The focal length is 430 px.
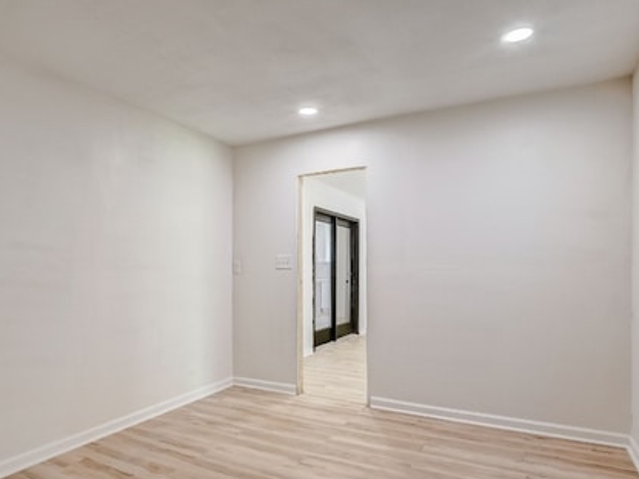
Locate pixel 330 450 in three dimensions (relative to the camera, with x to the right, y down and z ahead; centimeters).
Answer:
(7, 146, 286)

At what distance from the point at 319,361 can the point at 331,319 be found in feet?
5.14

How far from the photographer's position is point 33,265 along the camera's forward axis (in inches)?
104

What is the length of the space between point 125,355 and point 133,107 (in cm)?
201

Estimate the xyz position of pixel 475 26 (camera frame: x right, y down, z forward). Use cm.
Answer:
(85, -116, 256)

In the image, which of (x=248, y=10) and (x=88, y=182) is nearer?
(x=248, y=10)

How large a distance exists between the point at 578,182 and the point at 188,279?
129 inches

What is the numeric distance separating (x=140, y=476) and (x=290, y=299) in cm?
219

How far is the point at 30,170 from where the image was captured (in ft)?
8.79

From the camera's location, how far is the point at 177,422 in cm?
332

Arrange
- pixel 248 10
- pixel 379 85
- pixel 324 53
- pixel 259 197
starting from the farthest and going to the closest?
pixel 259 197 > pixel 379 85 > pixel 324 53 > pixel 248 10

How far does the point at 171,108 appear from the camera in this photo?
3.59 m

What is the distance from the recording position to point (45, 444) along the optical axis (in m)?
2.61

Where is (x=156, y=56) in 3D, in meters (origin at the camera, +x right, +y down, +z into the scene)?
(-1.03, -1.14, 2.72)

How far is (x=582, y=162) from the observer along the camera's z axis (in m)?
3.31

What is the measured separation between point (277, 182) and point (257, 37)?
6.39 feet

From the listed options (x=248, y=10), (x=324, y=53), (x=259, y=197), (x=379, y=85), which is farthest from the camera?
(x=259, y=197)

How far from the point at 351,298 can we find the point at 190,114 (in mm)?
5205

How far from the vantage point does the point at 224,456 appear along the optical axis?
2.72 meters

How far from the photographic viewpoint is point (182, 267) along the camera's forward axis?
12.9 feet

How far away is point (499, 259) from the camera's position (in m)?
3.48

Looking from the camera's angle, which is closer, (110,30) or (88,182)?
(110,30)

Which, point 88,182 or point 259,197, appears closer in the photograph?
point 88,182
